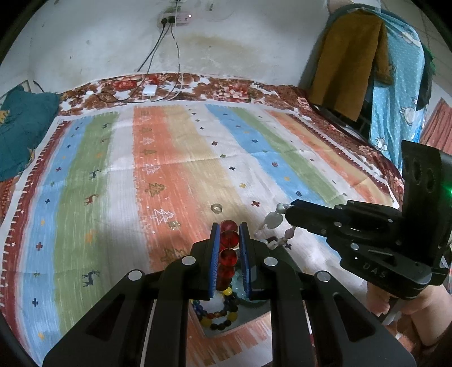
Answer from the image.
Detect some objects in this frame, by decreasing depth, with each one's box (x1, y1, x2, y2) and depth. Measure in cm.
- white power adapter: [142, 84, 158, 96]; 72.4 cm
- red floral blanket: [0, 73, 404, 223]; 60.2 cm
- metal ring: [210, 203, 223, 214]; 33.0 cm
- multicolored bead bracelet: [192, 287, 239, 331]; 20.1 cm

